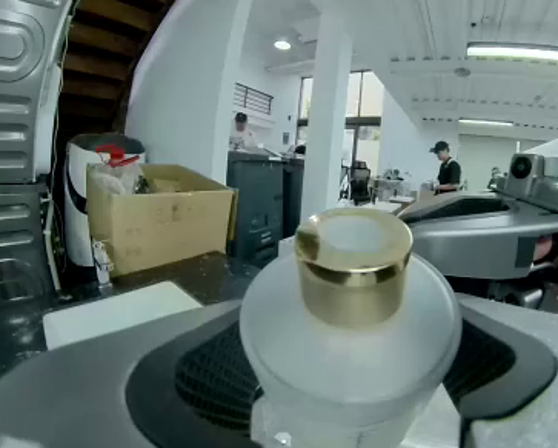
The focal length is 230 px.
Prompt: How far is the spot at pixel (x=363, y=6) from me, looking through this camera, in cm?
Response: Around 156.2 cm.

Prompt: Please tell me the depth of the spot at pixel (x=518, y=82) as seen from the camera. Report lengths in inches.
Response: It's about 72.2 in away.

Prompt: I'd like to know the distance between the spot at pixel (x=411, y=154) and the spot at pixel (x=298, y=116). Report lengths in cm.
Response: Just about 358.9 cm.

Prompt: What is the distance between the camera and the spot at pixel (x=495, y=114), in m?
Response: I'd say 2.986 m.

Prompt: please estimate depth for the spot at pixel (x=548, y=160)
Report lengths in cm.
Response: 9.4 cm from the camera.

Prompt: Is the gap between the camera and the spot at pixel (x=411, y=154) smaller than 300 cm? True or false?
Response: false

